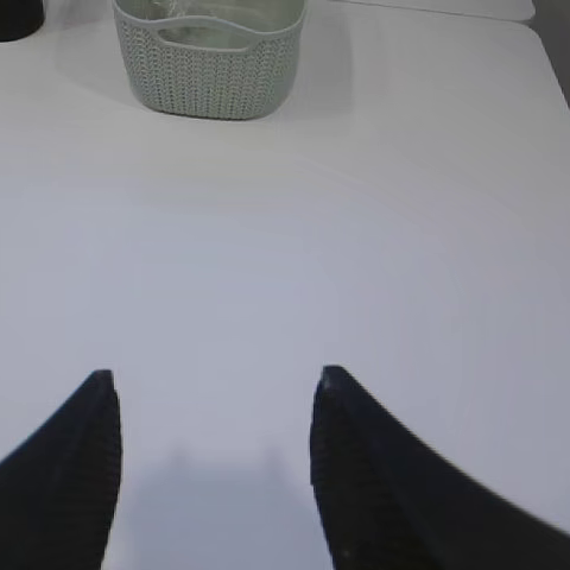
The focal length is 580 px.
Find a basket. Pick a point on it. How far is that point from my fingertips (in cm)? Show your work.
Where the fingertips would meet: pixel (214, 384), depth: about 12.1 cm
Basket: pixel (208, 71), depth: about 45.7 cm
Forward = object depth - fingertip depth = 45.7 - 12.1 = 33.6 cm
Right of the fingertips: about -0.8 cm
Down from the fingertips: about -17.4 cm
Total distance = sqrt(forward^2 + right^2 + down^2) = sqrt(33.6^2 + (-0.8)^2 + (-17.4)^2) = 37.8 cm
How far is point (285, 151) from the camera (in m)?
0.488
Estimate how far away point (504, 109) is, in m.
0.539
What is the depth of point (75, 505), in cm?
8.5
